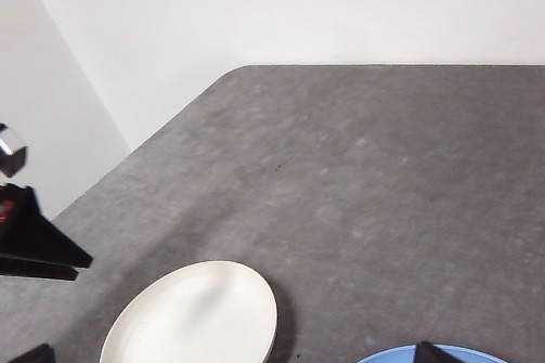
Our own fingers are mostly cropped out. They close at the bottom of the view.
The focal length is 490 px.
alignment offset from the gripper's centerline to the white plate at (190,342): left 4.8 centimetres, down 22.1 centimetres
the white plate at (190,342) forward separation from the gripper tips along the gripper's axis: 34.8 centimetres
